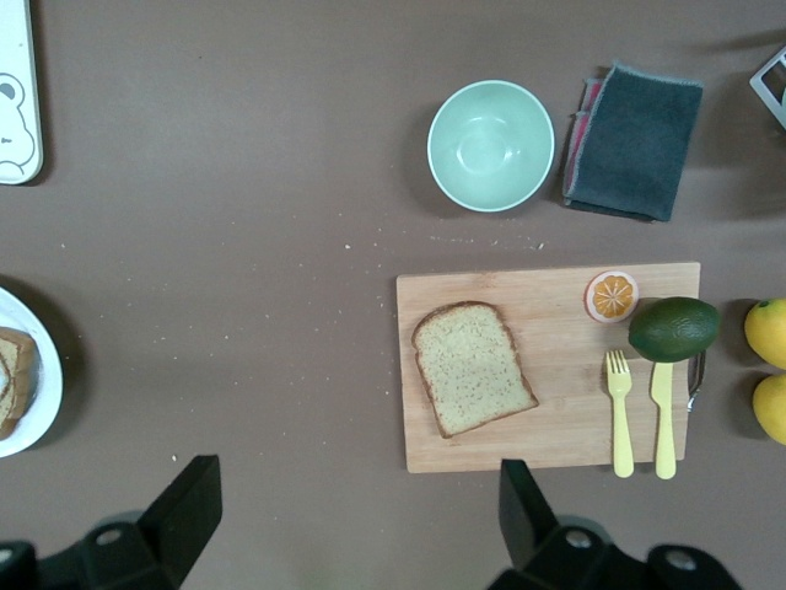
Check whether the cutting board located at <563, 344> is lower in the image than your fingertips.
No.
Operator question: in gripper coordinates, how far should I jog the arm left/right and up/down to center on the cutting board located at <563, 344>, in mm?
Shift 199 mm right and 35 mm down.
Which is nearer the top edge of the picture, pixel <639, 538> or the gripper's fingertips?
The gripper's fingertips are nearer the top of the picture than pixel <639, 538>.
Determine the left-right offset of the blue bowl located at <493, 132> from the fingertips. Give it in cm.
About 11.3 cm right.
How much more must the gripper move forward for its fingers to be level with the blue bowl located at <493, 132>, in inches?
Around 13.4 in to go.
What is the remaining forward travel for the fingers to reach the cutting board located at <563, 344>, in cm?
I'd say 35.9 cm.
